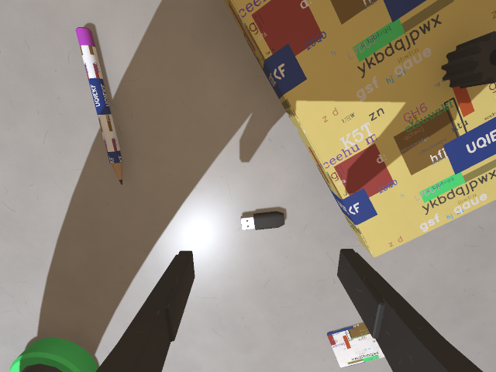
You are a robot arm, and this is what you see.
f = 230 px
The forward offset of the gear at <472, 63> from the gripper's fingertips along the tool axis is 1.4 inches.
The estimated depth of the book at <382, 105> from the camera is 6.1 inches.
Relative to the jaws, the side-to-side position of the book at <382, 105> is 3.2 inches to the right.
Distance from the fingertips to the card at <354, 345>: 8.2 inches.
